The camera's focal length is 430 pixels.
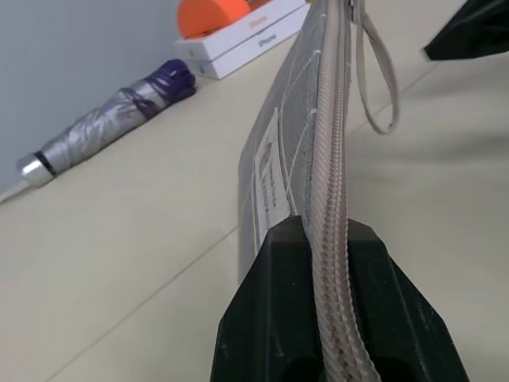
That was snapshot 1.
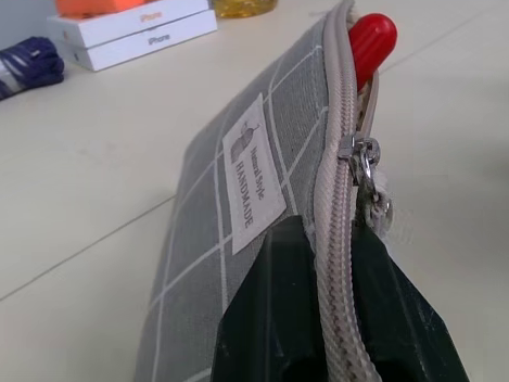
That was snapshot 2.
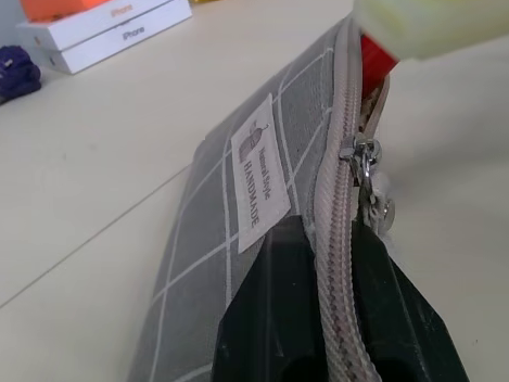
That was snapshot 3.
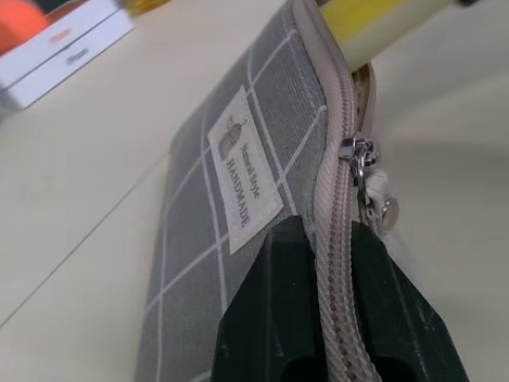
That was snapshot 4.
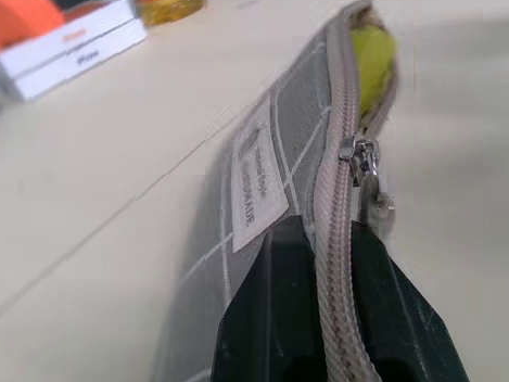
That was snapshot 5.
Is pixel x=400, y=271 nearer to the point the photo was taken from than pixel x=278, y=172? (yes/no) yes
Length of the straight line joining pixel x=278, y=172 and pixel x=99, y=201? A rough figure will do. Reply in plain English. 7 in or so.
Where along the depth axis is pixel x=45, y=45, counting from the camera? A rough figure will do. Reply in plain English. Pixel x=45, y=45 sits about 19 in away.
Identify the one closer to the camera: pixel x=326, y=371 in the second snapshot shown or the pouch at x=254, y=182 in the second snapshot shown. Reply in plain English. Pixel x=326, y=371 in the second snapshot shown is closest.
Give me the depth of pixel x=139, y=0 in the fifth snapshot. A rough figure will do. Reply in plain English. I'd say 24 in.
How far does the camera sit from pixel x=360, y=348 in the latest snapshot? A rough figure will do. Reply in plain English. Looks like 2 in.
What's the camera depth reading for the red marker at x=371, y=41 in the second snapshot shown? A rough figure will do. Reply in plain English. Its depth is about 5 in.
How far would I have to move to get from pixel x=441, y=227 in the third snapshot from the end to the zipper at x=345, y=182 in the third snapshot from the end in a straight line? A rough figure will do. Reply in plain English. 4 in
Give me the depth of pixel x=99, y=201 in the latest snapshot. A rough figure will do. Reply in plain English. Close to 11 in.
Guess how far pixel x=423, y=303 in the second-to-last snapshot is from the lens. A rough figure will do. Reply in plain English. 3 in or so.
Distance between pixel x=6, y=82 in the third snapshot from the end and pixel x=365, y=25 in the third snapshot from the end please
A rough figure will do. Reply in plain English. approx 19 in
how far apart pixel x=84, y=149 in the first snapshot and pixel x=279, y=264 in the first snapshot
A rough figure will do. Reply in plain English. Around 20 in, point to point.
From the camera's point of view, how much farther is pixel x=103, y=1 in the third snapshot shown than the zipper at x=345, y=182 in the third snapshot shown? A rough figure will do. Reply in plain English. Close to 17 in.
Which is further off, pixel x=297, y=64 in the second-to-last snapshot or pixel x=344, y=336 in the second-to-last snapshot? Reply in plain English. I think pixel x=297, y=64 in the second-to-last snapshot.
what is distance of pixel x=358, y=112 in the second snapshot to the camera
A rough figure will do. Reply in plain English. That's 4 in.
